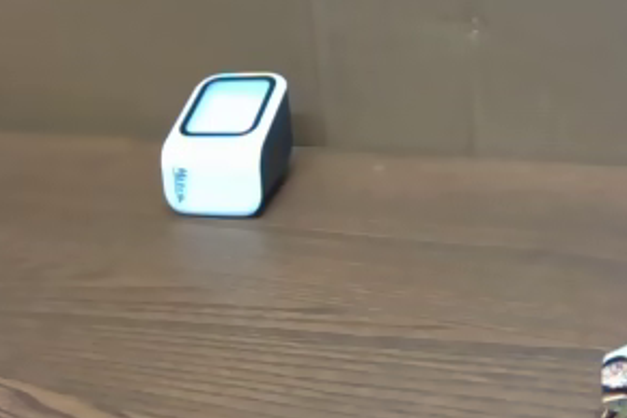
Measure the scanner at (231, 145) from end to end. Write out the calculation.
Real size ≈ 11.3 cm
Edges: (162, 145), (291, 145)
Size in pixels = 291 - 162 = 129 px
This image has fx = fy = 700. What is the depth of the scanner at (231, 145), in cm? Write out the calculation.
Depth = focal length * real size / size in pixels = 700 * 11.3 / 129 = 61.3 cm
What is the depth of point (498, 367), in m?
0.376
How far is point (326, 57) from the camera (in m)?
0.659
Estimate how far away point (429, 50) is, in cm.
61.2
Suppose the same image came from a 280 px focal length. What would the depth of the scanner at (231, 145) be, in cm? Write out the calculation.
Depth = focal length * real size / size in pixels = 280 * 11.3 / 129 = 24.5 cm
